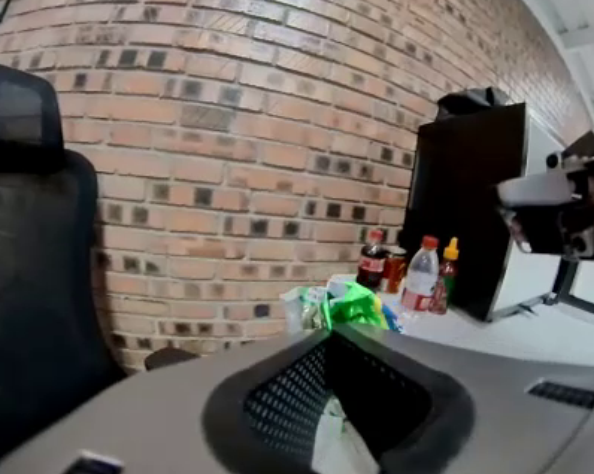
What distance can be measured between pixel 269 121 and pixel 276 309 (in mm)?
492

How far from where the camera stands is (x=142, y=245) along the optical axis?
1.626 feet

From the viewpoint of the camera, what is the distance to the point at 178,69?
40.0 centimetres

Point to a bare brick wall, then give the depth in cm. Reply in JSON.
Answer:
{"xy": [205, 20], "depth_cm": 37.4}

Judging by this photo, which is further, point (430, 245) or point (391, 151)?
point (391, 151)

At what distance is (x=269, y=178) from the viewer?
1.712 ft

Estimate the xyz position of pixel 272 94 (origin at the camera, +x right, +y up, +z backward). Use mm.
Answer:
(-64, 328, -465)

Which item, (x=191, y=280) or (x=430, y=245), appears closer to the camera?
(x=430, y=245)

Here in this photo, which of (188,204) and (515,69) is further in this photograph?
(515,69)

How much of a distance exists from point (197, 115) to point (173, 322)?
52.2 cm

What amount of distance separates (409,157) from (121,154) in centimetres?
75.1

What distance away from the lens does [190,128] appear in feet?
1.472

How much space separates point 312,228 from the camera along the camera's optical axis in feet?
1.918

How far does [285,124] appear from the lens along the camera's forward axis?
0.493 m

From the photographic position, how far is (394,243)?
26.18 inches

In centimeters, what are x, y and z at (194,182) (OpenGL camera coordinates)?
(-23.3, 12.0, -48.7)

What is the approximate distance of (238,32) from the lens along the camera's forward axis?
400 mm

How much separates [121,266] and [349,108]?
0.696 m
